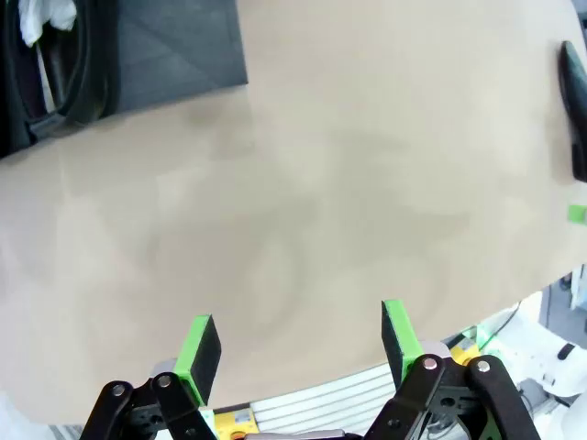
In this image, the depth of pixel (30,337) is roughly 33 centimeters.
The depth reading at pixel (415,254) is 42 centimeters.
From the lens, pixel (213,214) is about 36 centimeters away.
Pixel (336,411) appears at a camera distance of 62 centimeters.
